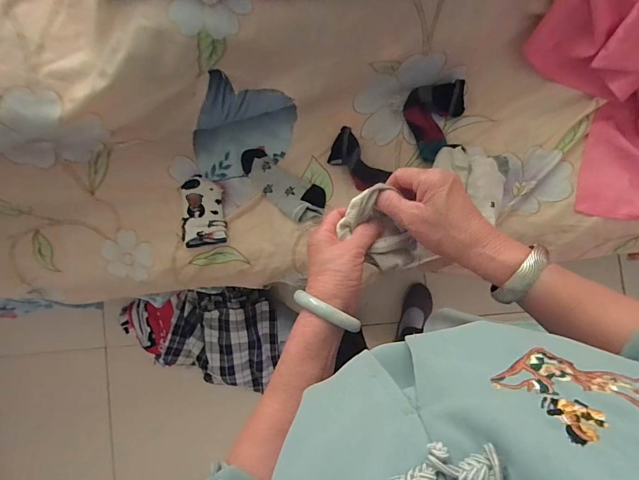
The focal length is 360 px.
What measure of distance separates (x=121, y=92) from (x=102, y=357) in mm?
1087

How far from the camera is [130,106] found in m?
0.58

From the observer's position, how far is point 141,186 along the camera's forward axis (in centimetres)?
71.6

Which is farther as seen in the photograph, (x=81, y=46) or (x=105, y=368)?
(x=105, y=368)

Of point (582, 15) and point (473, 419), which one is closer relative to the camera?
point (473, 419)

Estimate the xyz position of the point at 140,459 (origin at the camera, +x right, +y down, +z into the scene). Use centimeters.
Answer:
(-65.0, 80.1, 132.0)

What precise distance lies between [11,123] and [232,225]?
36.7 cm

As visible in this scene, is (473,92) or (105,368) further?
(105,368)

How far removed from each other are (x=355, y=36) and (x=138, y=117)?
1.237ft

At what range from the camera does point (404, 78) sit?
2.174 feet

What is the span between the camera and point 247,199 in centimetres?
72.9

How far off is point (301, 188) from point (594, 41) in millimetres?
535

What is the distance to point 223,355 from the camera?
1.10 m

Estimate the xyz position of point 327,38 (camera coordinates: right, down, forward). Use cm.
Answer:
(1.3, -31.0, 55.9)

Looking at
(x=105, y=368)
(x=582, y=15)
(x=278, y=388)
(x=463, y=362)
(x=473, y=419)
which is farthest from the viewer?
(x=105, y=368)

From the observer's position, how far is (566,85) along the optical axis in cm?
63.0

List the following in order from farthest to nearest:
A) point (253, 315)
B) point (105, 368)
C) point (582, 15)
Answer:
point (105, 368) > point (253, 315) > point (582, 15)

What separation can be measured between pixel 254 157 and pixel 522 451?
2.205 ft

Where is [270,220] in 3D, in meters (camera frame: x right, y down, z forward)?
(-0.097, -0.039, 0.716)

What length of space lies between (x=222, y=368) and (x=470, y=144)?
3.036 feet

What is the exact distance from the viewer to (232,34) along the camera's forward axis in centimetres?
51.7

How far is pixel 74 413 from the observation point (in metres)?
1.52

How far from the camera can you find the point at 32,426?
1457 mm
